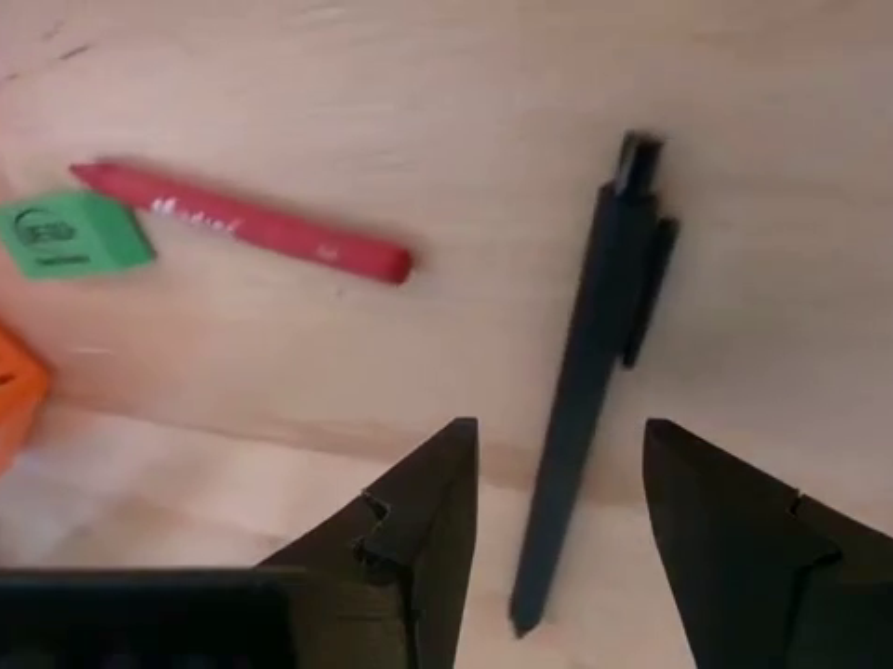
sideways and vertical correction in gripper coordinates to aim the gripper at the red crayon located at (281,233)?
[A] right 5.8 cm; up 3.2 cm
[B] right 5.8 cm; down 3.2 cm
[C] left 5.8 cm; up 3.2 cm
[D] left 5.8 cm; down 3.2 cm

[C]

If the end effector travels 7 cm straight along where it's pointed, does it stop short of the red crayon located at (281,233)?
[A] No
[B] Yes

[A]

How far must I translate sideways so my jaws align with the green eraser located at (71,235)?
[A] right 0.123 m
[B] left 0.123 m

[B]

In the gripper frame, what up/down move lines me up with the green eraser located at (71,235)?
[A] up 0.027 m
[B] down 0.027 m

[A]

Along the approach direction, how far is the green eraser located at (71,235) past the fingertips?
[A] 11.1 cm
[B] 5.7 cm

[B]

